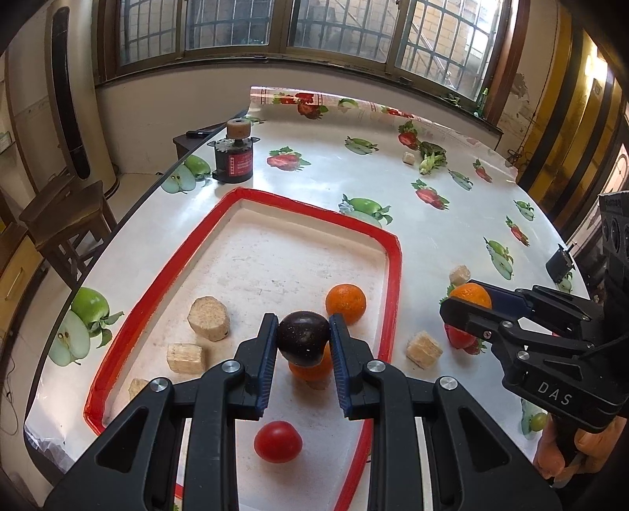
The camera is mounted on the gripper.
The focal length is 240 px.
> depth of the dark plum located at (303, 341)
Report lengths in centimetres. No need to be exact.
It's about 11 cm away.
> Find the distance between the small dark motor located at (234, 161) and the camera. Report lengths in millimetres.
Roughly 311 mm.
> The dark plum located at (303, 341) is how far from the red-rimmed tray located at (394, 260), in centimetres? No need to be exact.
Close to 18 cm.
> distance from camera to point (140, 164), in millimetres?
That's 1525 mm.
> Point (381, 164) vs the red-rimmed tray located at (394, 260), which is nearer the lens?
Pretty sure it's the red-rimmed tray located at (394, 260).
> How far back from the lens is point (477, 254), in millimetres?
310 mm.
